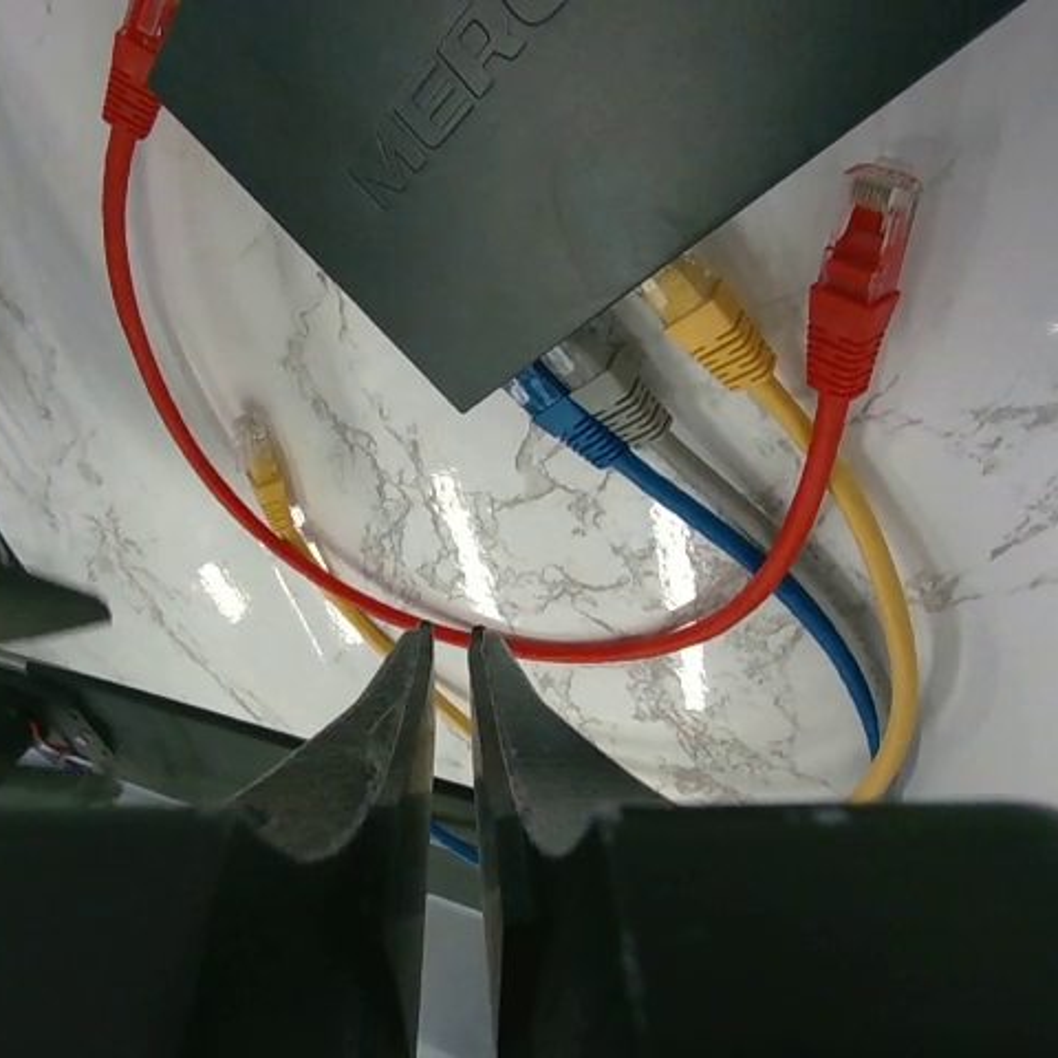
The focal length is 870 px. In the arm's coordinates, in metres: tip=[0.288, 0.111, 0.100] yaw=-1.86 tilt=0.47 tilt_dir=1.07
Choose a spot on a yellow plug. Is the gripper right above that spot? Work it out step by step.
Yellow plug: pixel (697, 307)
Going straight down, the gripper lands at: (599, 411)
Offset right in the image: about 0.018 m
Offset up in the image: about 0.031 m
Image right, in the arm's axes = (cos(yaw), sin(yaw)) = (cos(-1.86), sin(-1.86)) = (-0.285, -0.958)
Image up, in the arm's axes = (-sin(yaw), cos(yaw)) = (0.958, -0.285)
Move = offset right * image right + offset up * image up = 0.018 * (-0.285, -0.958) + 0.031 * (0.958, -0.285) = (0.025, -0.026) m
Goal = tip + move = (0.288, 0.111) + (0.025, -0.026) = (0.313, 0.085) m
Length of the move = sqrt(0.025^2 + (-0.026)^2) = 0.036 m
Lined up (within 0.02 m)? 0.036 >= 0.02, so no
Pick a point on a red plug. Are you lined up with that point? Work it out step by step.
Red plug: pixel (854, 296)
Going straight down, the gripper lands at: (599, 411)
Offset right in the image: about 0.045 m
Offset up in the image: about 0.041 m
Image right, in the arm's axes = (cos(yaw), sin(yaw)) = (cos(-1.86), sin(-1.86)) = (-0.285, -0.958)
Image up, in the arm's axes = (-sin(yaw), cos(yaw)) = (0.958, -0.285)
Move = offset right * image right + offset up * image up = 0.045 * (-0.285, -0.958) + 0.041 * (0.958, -0.285) = (0.026, -0.055) m
Goal = tip + move = (0.288, 0.111) + (0.026, -0.055) = (0.314, 0.056) m
Length of the move = sqrt(0.026^2 + (-0.055)^2) = 0.061 m
Lined up (within 0.02 m)? 0.061 >= 0.02, so no
